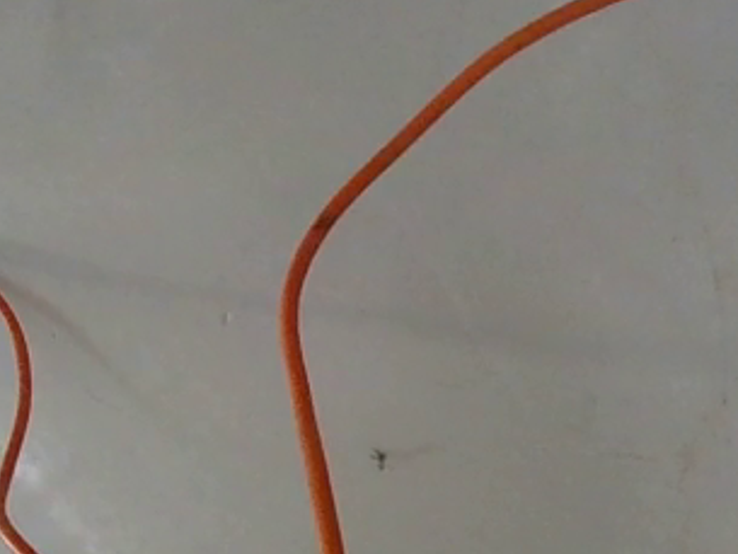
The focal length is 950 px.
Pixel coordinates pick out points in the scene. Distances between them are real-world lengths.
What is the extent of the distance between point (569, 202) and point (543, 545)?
0.051 m

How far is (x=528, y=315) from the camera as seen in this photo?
0.466ft

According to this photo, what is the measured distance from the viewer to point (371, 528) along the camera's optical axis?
0.144m

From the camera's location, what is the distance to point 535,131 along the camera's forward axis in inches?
5.61

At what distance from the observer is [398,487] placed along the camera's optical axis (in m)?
0.144

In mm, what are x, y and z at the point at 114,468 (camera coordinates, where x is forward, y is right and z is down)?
(148, -40, 30)

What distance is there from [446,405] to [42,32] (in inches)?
3.36

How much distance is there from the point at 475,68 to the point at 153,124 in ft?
0.163

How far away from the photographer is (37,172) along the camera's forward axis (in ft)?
0.492

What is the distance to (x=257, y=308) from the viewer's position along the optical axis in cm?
14.6

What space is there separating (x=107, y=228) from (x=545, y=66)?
0.071m

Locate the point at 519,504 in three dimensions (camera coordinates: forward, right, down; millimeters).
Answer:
(142, 23, 34)

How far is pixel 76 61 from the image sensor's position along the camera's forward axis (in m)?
0.150

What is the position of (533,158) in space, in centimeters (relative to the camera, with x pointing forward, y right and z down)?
(14.2, 2.4, -1.7)

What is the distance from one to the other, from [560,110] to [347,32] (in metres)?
0.034

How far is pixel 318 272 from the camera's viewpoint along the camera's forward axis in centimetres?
14.5

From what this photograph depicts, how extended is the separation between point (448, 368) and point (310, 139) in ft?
0.133

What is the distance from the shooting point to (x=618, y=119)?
141 millimetres
